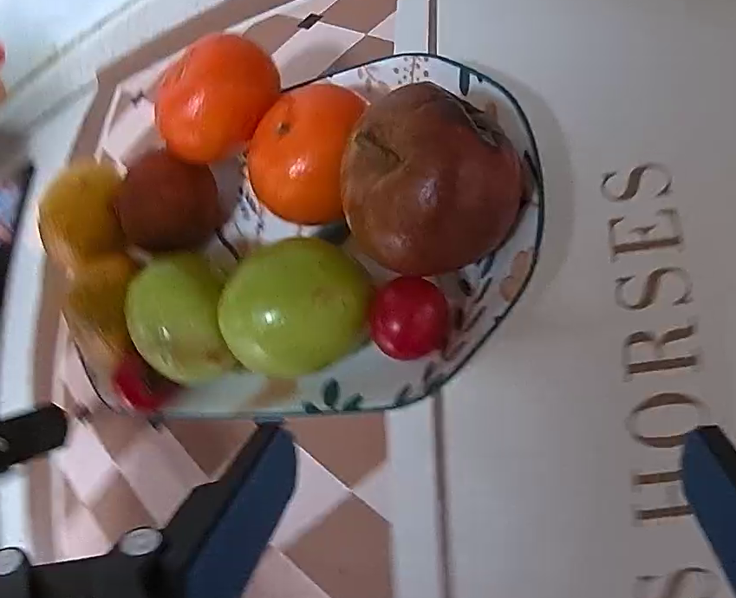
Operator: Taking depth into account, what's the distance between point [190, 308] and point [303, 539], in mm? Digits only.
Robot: 111
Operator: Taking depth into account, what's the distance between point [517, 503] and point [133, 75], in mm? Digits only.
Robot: 433
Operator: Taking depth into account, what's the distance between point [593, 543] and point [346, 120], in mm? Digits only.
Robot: 188
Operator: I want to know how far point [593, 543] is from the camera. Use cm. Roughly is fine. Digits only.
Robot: 17
